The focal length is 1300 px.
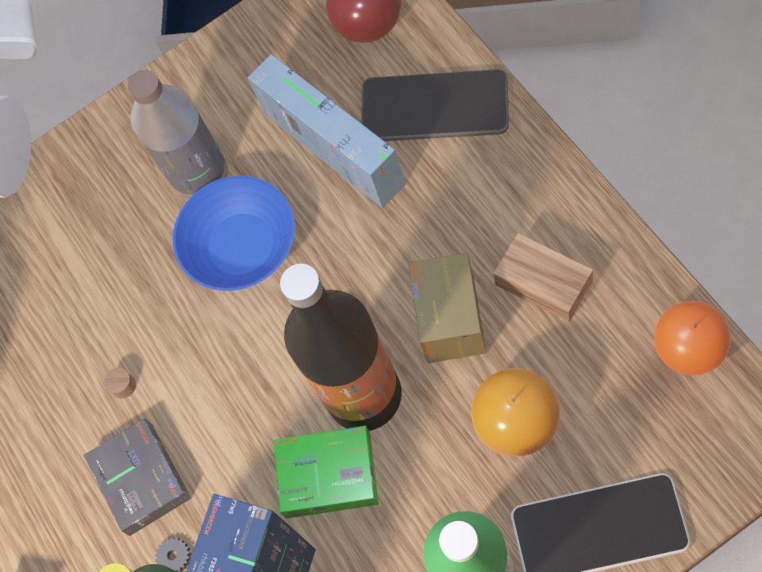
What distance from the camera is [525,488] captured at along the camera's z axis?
3.988ft

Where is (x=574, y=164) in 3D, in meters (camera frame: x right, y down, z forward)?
(0.198, -0.124, 1.329)

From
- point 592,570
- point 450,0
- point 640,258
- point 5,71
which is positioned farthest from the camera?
point 5,71

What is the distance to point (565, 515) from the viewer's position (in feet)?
3.912

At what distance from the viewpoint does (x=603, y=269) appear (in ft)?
4.208

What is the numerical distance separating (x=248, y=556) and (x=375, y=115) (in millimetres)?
525

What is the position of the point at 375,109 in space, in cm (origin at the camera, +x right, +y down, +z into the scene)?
(-0.5, -18.7, 137.8)

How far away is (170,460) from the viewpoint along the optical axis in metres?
1.271

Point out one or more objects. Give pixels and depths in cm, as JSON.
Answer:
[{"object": "bottle", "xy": [466, 545], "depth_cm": 102.2}, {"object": "bowl", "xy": [233, 233], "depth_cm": 135.5}]

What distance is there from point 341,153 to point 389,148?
4.9 cm

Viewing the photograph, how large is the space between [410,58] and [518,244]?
26.4 cm

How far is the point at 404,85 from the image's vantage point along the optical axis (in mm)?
1383

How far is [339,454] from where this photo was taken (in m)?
1.225

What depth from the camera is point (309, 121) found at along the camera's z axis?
1.302m

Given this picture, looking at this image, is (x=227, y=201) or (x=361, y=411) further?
(x=227, y=201)

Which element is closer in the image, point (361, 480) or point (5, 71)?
point (361, 480)

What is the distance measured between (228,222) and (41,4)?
4.781ft

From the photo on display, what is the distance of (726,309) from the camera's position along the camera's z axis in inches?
85.71
